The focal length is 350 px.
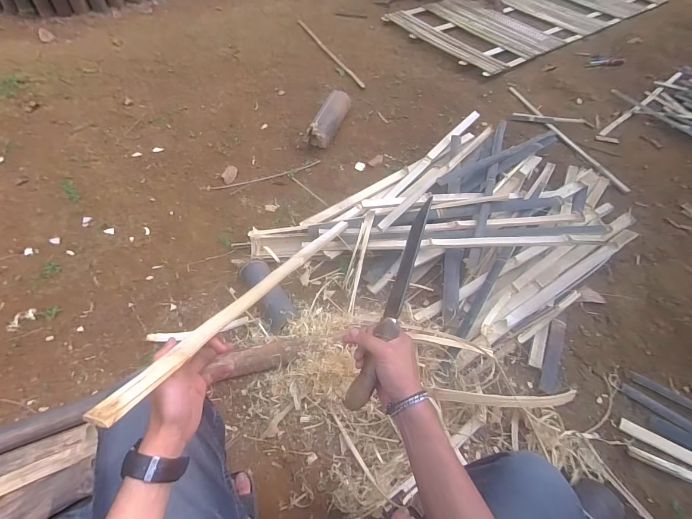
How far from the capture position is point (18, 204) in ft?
3.927

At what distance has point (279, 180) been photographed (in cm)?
137.4

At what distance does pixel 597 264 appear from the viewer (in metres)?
1.120

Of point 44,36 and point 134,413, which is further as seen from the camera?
point 44,36

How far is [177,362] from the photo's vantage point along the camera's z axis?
383 mm

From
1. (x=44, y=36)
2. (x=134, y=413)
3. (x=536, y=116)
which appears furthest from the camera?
(x=44, y=36)

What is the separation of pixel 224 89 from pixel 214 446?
5.574 ft

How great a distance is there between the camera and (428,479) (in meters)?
0.395

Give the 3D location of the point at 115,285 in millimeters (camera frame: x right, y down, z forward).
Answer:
(-689, 79, 1039)

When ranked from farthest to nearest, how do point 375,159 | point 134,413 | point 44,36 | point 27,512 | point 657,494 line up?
1. point 44,36
2. point 375,159
3. point 657,494
4. point 27,512
5. point 134,413

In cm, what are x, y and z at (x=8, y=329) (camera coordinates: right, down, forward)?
(-89.5, 18.5, 91.9)

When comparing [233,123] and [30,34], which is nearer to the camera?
[233,123]

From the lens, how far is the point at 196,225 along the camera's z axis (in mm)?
1201

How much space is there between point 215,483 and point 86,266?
2.966ft

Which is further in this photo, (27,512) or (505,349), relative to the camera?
(505,349)

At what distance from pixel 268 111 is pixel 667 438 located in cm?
176.4

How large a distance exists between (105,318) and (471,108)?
1.825m

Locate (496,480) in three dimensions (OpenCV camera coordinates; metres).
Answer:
(0.186, 0.274, 0.430)

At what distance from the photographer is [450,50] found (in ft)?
6.657

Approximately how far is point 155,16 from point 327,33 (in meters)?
1.059

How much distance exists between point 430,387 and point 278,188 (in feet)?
2.972

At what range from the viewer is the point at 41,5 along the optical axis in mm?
1939

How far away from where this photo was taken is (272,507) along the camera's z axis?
726 mm
